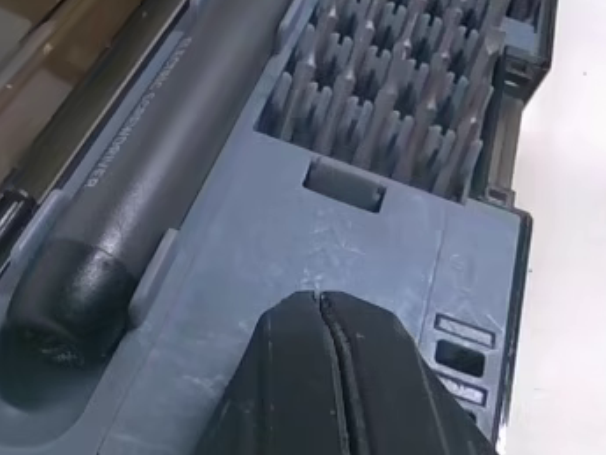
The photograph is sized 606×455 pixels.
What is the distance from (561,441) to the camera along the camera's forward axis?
0.376 feet

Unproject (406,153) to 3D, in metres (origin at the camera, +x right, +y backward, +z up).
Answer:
(0.019, -0.135, 0.014)

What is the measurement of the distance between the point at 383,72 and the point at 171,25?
45mm

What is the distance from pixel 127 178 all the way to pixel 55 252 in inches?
0.68

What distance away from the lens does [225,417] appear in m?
0.072

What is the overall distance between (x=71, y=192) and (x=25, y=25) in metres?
0.061

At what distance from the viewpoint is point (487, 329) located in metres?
0.111

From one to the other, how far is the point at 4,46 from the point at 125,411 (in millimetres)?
89

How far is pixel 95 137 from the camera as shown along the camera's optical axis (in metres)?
0.115

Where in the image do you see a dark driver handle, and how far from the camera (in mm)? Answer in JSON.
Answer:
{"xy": [176, 127], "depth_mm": 117}

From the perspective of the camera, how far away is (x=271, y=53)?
5.69 inches

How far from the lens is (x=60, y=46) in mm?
145

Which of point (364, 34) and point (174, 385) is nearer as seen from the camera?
point (174, 385)

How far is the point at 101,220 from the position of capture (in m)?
0.100

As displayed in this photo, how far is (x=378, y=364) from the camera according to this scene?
0.071m

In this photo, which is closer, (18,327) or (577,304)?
(18,327)

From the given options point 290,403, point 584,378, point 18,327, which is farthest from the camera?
point 584,378

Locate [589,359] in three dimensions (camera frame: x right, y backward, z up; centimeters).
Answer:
(5.1, -12.6, -2.4)
